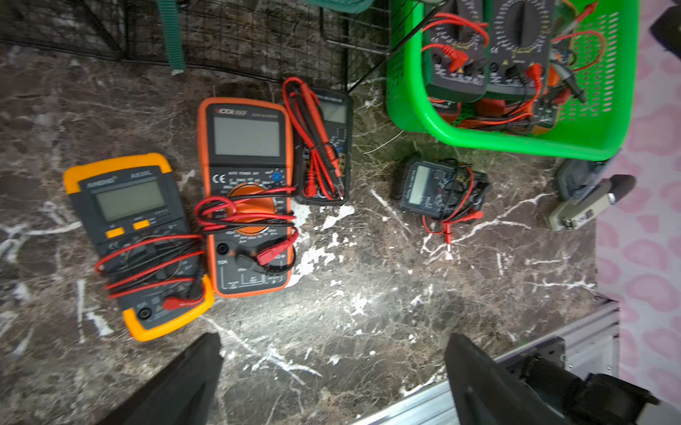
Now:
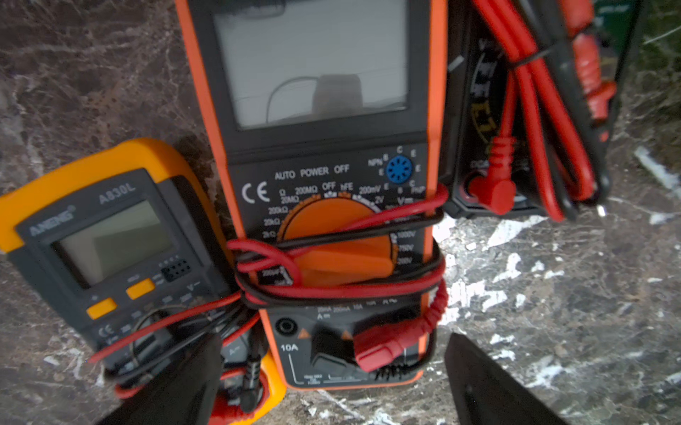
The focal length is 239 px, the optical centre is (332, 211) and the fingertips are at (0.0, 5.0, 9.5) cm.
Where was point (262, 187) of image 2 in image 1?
[222, 177]
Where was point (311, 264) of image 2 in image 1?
[240, 209]
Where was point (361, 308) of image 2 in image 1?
[261, 237]
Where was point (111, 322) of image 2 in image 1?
[119, 241]
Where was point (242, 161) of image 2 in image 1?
[215, 165]
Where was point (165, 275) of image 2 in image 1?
[157, 219]
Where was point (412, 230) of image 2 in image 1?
[282, 199]
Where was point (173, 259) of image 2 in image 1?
[163, 211]
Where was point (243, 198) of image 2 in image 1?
[213, 180]
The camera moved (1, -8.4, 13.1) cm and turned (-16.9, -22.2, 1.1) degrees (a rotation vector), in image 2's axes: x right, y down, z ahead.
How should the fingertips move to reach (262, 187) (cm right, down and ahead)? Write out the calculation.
Same point in image 1: (222, 177)
Lens distortion: small
With the camera's turn undone = (222, 177) rotated by (16.9, 22.2, -1.1) degrees = (316, 107)
Parallax in y = 107 − 187 = -80 px
Pixels from centre = 107 − 211 = -104 px
Depth = (focal length × move down − pixels from centre × move ahead) ÷ parallax = (239 × (-8.4) − (-104) × 13.1) ÷ (-80) = (-2007.6 − (-1362.4)) ÷ (-80) = -645.2 ÷ (-80) = 8.1 cm
Right of the camera = (x − centre x) × depth ÷ focal length = (262 − 332) × 8.1 ÷ 239 = -2.4 cm
Down from the camera = (y − centre y) × depth ÷ focal length = (187 − 211) × 8.1 ÷ 239 = -0.8 cm
Offset = (right, down, depth) − fingertips = (-2.4, -0.8, 8.1) − (0.0, 5.0, 9.5) = (-2.4, -5.8, -1.4) cm
Would the fingertips close on that exact spot? no
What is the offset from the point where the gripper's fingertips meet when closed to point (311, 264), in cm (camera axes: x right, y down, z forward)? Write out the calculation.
Same point in image 1: (240, 209)
Lens distortion: small
With the camera's turn undone = (240, 209) rotated by (16.9, 22.2, -1.1) degrees = (335, 139)
Parallax in y = 139 − 264 = -125 px
Pixels from centre = 139 − 211 = -72 px
Depth = (focal length × move down − pixels from centre × move ahead) ÷ parallax = (239 × (-8.4) − (-72) × 13.1) ÷ (-125) = (-2007.6 − (-943.2)) ÷ (-125) = -1064.4 ÷ (-125) = 8.5 cm
Right of the camera = (x − centre x) × depth ÷ focal length = (311 − 332) × 8.5 ÷ 239 = -0.7 cm
Down from the camera = (y − centre y) × depth ÷ focal length = (264 − 211) × 8.5 ÷ 239 = 1.9 cm
Offset = (right, down, depth) − fingertips = (-0.7, 1.9, 8.5) − (0.0, 5.0, 9.5) = (-0.7, -3.1, -1.0) cm
Would the fingertips close on that exact spot? no
